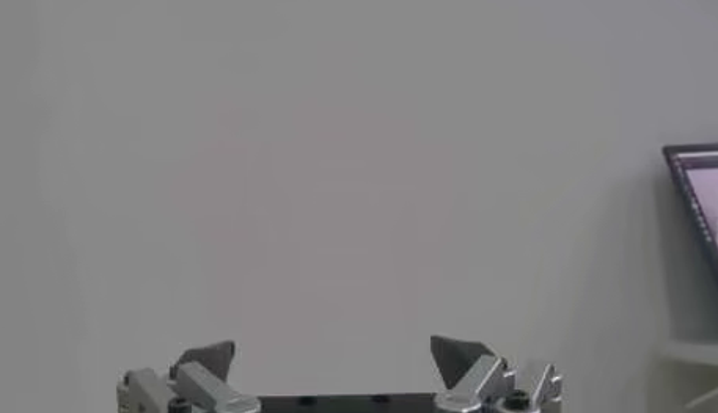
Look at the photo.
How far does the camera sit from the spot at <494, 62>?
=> 70cm
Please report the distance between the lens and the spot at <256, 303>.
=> 61cm
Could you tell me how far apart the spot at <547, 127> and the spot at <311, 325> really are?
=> 39cm
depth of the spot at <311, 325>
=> 61cm
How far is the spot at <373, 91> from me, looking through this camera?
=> 67cm
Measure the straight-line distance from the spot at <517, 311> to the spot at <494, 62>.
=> 32cm
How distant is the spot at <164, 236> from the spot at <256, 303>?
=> 14cm
